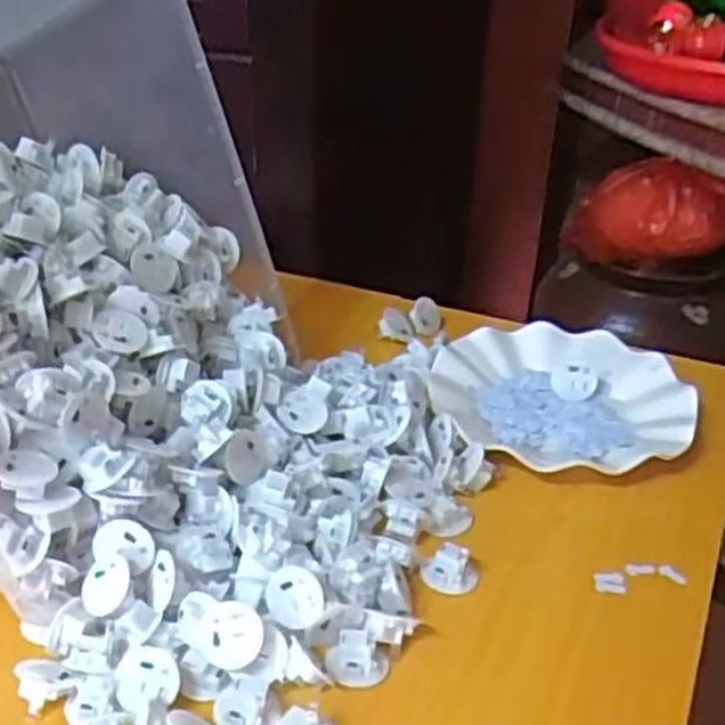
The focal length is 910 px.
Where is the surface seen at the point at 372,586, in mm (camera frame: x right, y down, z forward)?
(5, 122, 483)

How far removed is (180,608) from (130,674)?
45 mm

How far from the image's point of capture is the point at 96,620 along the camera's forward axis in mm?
456

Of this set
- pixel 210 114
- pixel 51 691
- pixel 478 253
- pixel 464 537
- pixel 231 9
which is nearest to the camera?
pixel 51 691

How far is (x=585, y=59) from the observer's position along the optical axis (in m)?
1.20

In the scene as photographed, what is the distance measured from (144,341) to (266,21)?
69.9cm

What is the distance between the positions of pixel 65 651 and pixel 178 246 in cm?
27.2

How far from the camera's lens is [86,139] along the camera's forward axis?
0.65m

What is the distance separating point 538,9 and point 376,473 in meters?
0.81

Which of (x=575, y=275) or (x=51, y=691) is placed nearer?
(x=51, y=691)

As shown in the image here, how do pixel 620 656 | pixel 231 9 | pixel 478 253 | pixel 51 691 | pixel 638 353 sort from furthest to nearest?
pixel 478 253
pixel 231 9
pixel 638 353
pixel 620 656
pixel 51 691

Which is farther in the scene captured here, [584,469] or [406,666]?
[584,469]

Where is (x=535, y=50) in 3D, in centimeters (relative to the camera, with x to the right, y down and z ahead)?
(22.2, -40.1, 124.5)

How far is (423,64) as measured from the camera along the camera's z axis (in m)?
1.25

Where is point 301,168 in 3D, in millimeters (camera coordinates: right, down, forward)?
(-95, -290, 1402)

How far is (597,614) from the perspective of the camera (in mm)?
511

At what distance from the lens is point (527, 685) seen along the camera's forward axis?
462 millimetres

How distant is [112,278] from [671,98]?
72.5 centimetres

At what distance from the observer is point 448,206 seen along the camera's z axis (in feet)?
4.97

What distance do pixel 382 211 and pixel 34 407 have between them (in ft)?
3.56

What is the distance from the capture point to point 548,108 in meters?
1.36

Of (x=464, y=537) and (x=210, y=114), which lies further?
(x=210, y=114)

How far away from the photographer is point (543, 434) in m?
0.64
